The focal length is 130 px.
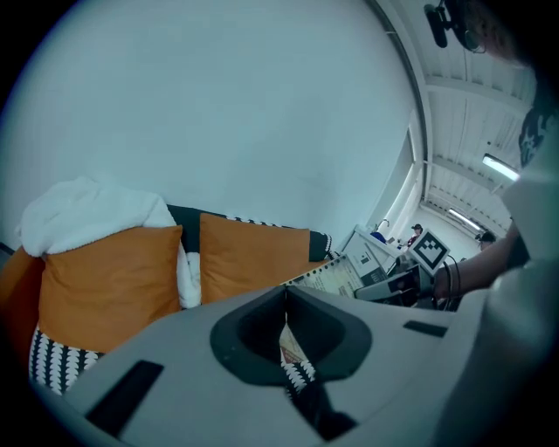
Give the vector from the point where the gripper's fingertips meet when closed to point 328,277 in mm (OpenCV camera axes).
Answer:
(89, 57, 138)

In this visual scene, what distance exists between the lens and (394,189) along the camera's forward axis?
6.152ft

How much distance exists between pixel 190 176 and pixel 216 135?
0.178m

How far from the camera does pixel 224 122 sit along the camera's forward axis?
39.3 cm

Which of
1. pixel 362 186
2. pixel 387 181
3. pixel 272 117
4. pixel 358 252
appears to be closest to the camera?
pixel 358 252

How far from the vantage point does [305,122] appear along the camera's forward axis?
530mm

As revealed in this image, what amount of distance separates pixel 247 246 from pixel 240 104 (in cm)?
53.7

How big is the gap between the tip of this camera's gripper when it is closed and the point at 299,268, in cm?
50.4

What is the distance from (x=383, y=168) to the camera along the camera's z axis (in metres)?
1.049

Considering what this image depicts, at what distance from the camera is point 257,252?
18.95 inches

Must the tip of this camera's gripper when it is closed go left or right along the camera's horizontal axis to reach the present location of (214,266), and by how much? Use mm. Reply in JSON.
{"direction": "left", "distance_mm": 232}

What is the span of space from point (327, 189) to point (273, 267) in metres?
0.590

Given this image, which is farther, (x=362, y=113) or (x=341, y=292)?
(x=362, y=113)

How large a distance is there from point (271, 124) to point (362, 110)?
2.241ft

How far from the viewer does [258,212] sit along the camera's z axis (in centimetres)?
64.0

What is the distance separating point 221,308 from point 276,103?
0.659m

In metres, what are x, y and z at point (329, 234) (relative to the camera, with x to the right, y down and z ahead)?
(0.402, 0.096, 1.052)

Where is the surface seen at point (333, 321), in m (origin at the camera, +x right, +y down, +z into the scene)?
(0.027, 0.051, 0.056)

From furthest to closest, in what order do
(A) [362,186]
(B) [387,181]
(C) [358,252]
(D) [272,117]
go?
(B) [387,181]
(A) [362,186]
(D) [272,117]
(C) [358,252]

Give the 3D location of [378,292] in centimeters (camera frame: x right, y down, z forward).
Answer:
(17.1, 12.2, 18.5)

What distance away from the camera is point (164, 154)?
1.111ft

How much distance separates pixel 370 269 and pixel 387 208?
8.471 ft

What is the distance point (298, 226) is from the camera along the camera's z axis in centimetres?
81.9

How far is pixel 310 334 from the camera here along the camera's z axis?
0.072m

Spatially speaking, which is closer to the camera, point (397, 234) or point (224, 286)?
point (224, 286)

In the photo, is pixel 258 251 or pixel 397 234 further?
pixel 397 234

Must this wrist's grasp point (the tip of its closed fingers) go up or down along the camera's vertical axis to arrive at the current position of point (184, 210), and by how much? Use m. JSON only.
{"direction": "up", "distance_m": 0.099}
